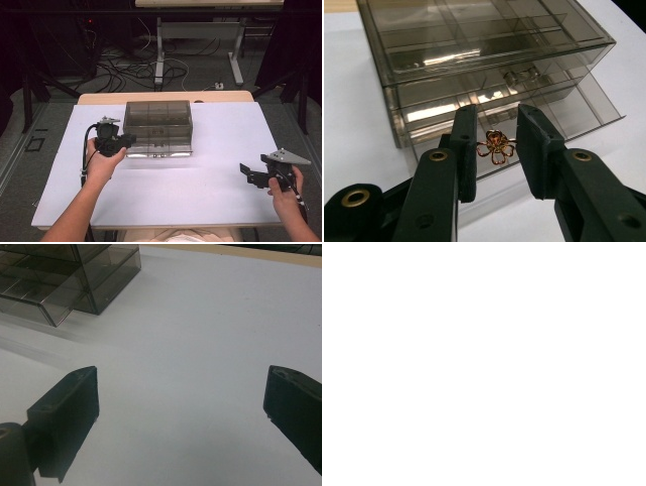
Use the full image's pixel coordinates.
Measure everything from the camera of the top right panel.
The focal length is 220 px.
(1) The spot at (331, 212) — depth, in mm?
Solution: around 54 mm
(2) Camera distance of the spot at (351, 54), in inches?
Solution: around 10.6 in
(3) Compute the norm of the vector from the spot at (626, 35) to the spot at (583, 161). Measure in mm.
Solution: around 497 mm
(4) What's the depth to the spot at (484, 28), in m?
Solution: around 0.238 m
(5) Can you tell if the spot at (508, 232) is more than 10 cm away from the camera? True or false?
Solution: true
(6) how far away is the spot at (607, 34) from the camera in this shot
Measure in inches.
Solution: around 9.1 in
